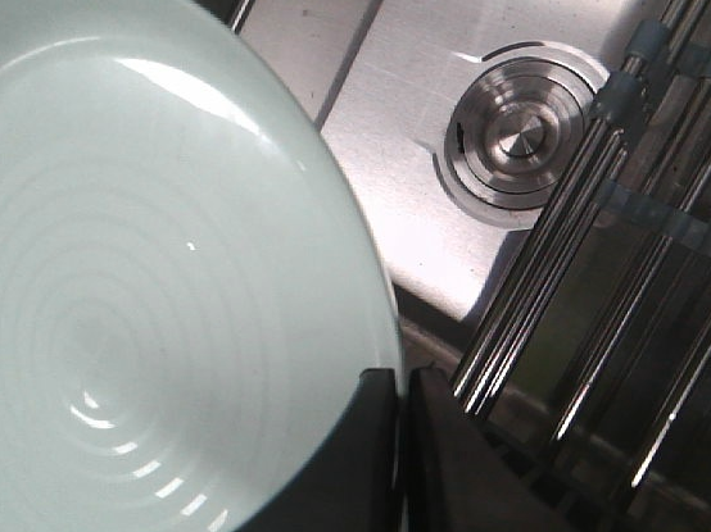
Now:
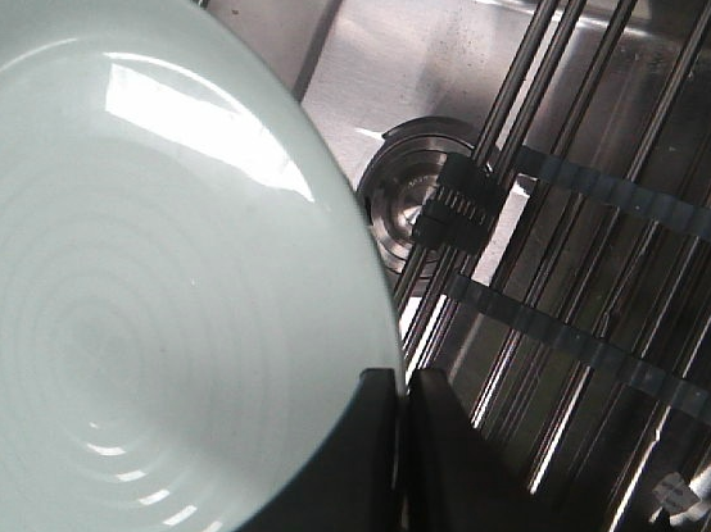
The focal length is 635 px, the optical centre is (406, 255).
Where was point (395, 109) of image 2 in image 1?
[497, 32]
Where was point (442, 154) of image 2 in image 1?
[544, 80]
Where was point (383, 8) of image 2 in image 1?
out of view
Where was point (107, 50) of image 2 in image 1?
moved
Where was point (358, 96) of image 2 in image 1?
[455, 18]
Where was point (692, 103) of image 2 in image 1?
out of view
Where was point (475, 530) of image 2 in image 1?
on the gripper
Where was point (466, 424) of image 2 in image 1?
on the gripper
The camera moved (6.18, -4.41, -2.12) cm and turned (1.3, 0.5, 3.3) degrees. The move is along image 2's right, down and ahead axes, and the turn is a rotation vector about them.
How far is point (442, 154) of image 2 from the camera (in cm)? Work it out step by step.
Match in image 1: (544, 80)
Lens distortion: small
Without the rotation = (544, 80) rotated by (-1.3, -0.5, -3.3) degrees = (528, 88)
Shift in x = 528 - 442 = 86 px
Pixels from centre = 528 - 406 = 122 px
Depth = (focal length × move right - pixels from centre × move ahead) / shift = (635 × 6.18 - 122 × (-2.12)) / 86 = (3924.3 - (-258.64)) / 86 = 4182.94 / 86 = 48.6 cm
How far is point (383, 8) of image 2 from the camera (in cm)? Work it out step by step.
Match in image 1: out of view, so can't triangulate
Estimated depth ≈ 51.7 cm
